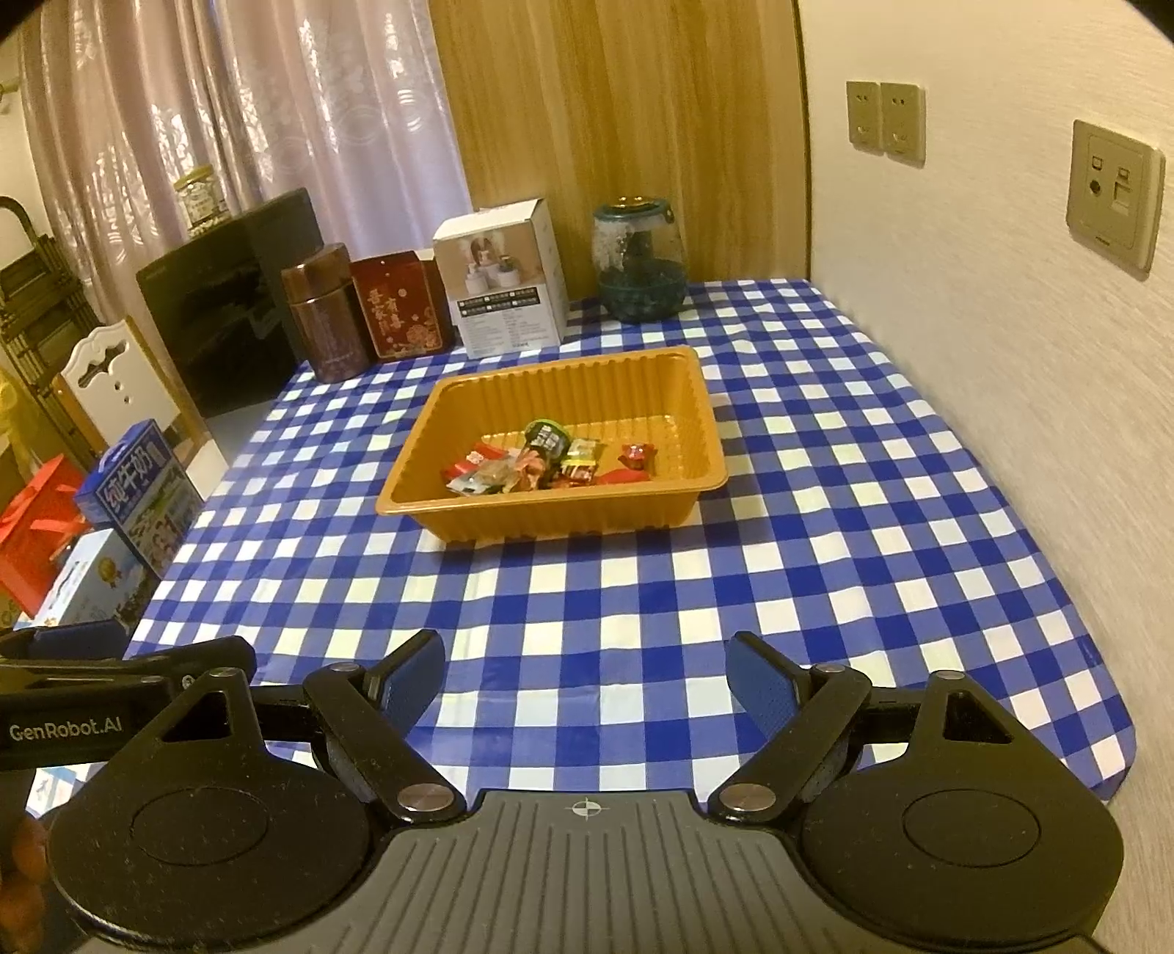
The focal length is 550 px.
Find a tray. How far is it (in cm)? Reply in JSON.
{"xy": [629, 395], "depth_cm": 54.2}
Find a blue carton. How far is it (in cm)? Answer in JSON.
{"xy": [140, 492], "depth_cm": 79.3}
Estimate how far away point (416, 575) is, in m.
0.443
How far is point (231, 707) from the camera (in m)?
0.067
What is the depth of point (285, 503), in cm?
54.5
